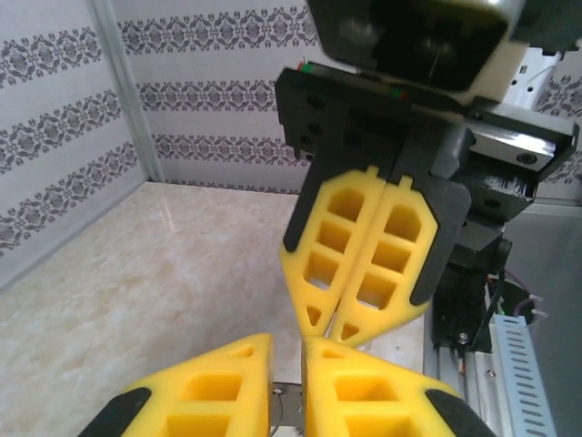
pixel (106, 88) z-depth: 852 mm
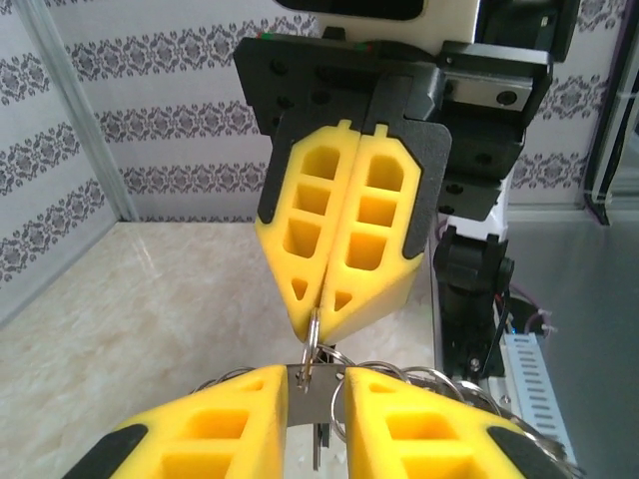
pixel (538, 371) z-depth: 469 mm
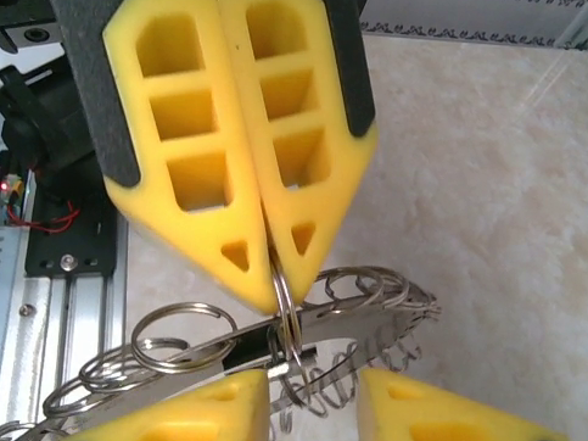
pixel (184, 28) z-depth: 85 mm
